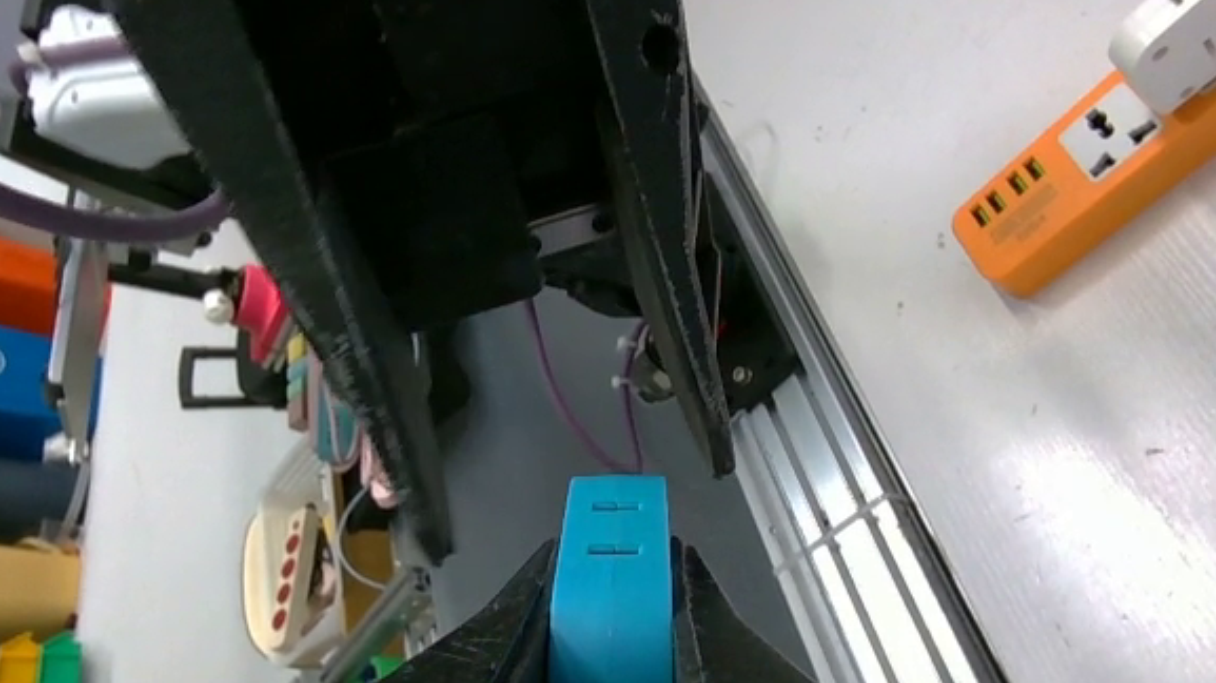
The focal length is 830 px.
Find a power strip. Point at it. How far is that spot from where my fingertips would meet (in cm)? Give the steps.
Where the fingertips would meet: at (621, 558), depth ~ 14.9 cm
Power strip: at (1113, 154), depth ~ 36.3 cm
Forward = object depth - fingertip depth = 36.3 - 14.9 = 21.4 cm
Right of the fingertips ~ 21.1 cm
Down from the fingertips ~ -15.2 cm
Total distance = sqrt(forward**2 + right**2 + down**2) = sqrt(21.4**2 + 21.1**2 + (-15.2)**2) = 33.7 cm
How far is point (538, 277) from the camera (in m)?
0.209
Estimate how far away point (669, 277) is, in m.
0.159
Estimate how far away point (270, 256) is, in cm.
15.2
